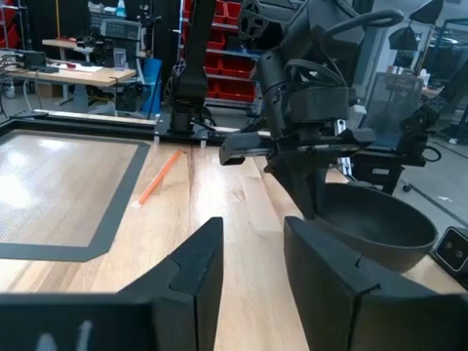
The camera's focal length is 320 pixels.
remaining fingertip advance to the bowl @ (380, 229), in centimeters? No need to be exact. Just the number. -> 26
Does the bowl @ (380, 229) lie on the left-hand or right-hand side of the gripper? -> right
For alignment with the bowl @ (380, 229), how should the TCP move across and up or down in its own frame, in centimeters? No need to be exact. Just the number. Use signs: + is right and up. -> [19, -15]
